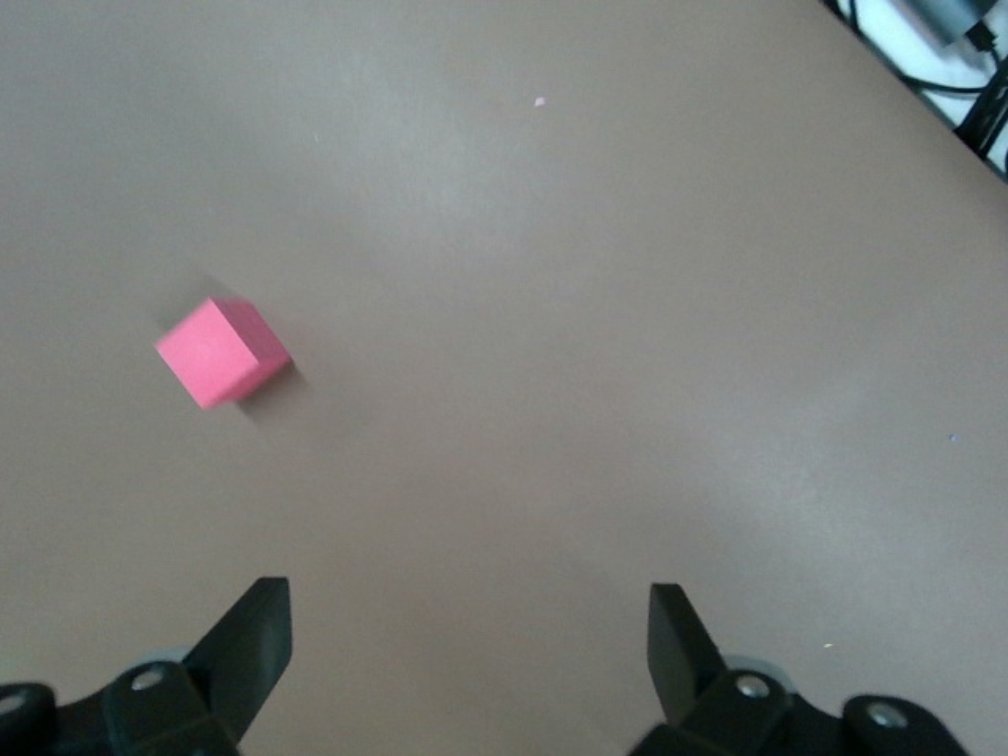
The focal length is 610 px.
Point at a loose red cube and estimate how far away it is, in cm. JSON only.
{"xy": [222, 352], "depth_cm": 45.7}
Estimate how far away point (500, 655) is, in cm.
53.1
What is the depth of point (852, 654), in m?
0.511
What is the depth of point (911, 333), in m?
0.478
